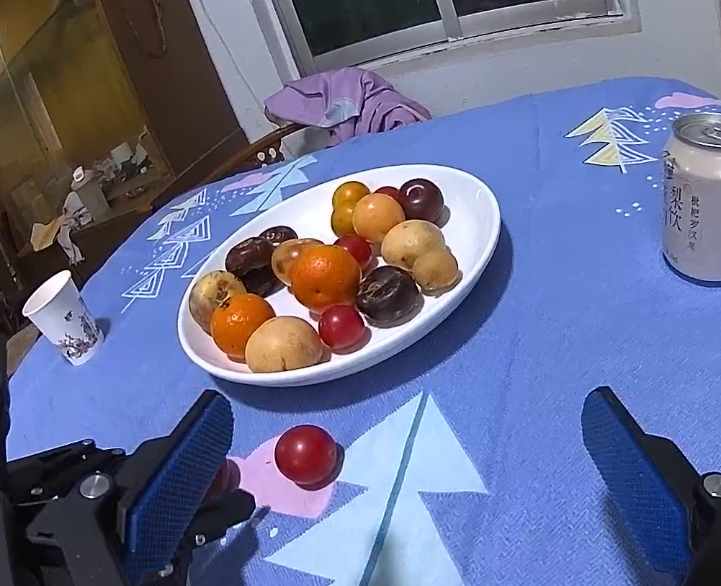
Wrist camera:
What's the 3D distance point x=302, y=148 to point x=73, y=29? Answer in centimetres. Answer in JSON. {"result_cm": 95.2}
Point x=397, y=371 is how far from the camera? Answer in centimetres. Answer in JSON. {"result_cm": 25.8}
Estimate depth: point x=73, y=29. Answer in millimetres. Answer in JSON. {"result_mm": 1016}
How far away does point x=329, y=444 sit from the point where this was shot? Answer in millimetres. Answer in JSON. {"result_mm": 211}
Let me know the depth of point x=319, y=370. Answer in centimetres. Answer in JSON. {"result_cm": 22.8}
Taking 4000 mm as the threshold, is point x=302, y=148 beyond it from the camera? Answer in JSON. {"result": false}
